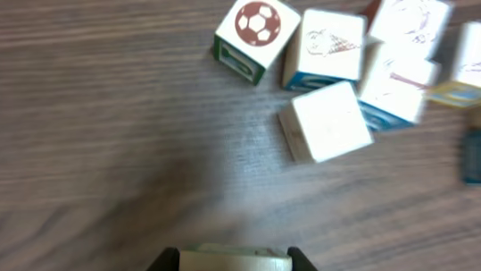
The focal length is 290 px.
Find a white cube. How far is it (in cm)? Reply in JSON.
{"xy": [326, 130], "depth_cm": 13.2}
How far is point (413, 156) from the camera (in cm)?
16.4
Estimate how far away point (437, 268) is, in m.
0.162
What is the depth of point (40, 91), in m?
0.158
